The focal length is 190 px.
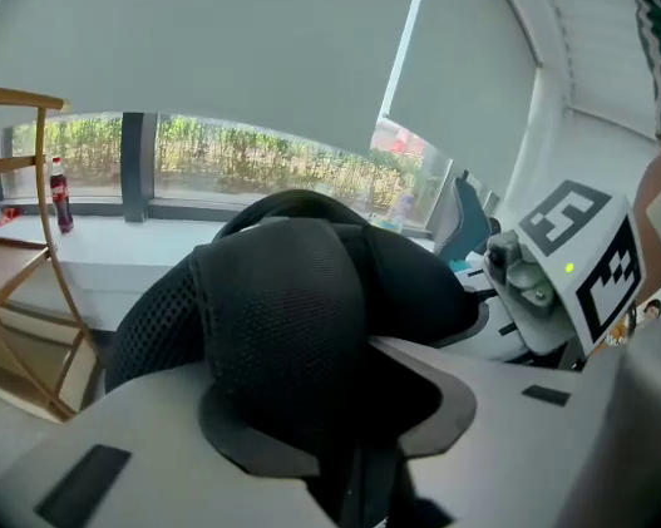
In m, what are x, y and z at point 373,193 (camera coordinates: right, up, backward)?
(0.264, 0.436, -1.100)

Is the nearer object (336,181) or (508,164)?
(336,181)

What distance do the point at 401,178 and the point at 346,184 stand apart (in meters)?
0.419

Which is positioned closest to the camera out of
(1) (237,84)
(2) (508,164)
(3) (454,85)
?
(1) (237,84)

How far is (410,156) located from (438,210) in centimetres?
58.4

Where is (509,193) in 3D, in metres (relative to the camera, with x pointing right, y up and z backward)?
(2.159, 0.794, -1.619)

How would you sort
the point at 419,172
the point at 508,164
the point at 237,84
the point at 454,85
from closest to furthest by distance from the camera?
the point at 237,84 → the point at 454,85 → the point at 419,172 → the point at 508,164

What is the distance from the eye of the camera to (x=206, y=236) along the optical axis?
2.100 ft

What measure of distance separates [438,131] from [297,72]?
2.663 feet

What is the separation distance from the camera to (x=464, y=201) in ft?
2.432

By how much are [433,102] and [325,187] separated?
757 mm

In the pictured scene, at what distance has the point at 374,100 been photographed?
610mm

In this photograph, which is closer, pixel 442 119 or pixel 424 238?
pixel 442 119

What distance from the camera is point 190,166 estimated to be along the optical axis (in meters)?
0.654

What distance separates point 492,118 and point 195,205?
2.073 meters

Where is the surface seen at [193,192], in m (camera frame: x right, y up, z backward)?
(-0.631, 0.311, -0.726)

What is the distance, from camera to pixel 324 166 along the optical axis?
2.885ft

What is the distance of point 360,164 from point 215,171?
0.738 m

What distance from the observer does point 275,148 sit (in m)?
0.748

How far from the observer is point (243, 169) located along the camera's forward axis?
2.489 ft

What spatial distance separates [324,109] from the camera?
22.55 inches

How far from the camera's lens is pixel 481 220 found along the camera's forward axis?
86.1cm

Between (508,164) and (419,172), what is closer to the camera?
(419,172)
